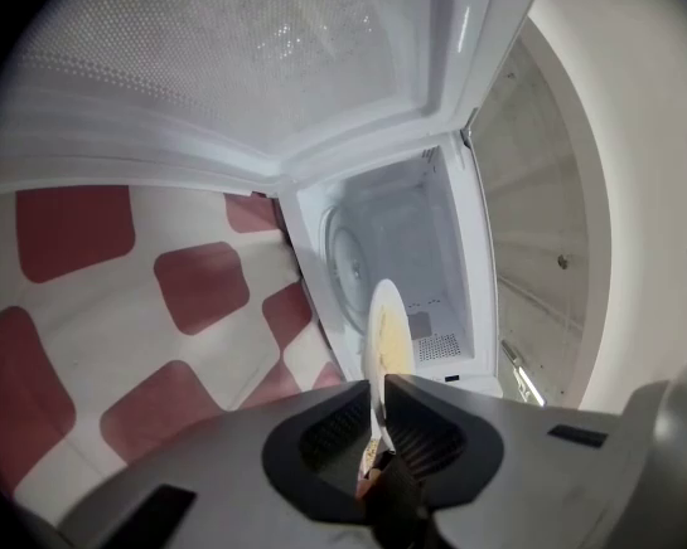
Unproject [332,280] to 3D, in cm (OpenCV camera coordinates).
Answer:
(-1.6, 0.8, 26.1)

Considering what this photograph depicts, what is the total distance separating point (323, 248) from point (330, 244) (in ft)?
0.067

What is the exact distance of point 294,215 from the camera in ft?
0.764

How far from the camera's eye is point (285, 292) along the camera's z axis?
24.3cm

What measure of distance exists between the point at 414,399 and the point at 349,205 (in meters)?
0.396

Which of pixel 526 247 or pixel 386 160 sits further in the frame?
pixel 526 247

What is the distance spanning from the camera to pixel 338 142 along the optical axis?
0.509 feet

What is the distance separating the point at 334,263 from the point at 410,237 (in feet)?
0.826

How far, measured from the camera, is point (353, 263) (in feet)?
1.160

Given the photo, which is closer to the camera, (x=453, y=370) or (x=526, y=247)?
(x=453, y=370)

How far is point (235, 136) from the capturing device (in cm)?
11.8

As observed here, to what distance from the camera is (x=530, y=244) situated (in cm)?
202.9

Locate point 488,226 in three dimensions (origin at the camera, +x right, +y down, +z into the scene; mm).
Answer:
(157, -56, 171)

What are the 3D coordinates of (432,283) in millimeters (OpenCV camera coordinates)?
(227, 23, 450)

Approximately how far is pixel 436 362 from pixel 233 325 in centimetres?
26.3

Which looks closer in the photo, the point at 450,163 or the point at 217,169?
the point at 217,169

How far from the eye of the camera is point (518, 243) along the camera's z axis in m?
2.298

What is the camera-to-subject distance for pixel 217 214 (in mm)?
171

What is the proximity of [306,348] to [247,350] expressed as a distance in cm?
9.5

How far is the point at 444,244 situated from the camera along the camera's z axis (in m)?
0.371

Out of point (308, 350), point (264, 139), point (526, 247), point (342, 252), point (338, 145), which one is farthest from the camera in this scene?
point (526, 247)

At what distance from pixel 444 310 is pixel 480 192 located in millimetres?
278

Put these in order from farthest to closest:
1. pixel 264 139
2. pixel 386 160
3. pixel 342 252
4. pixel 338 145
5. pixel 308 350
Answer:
pixel 342 252 > pixel 308 350 > pixel 386 160 > pixel 338 145 > pixel 264 139
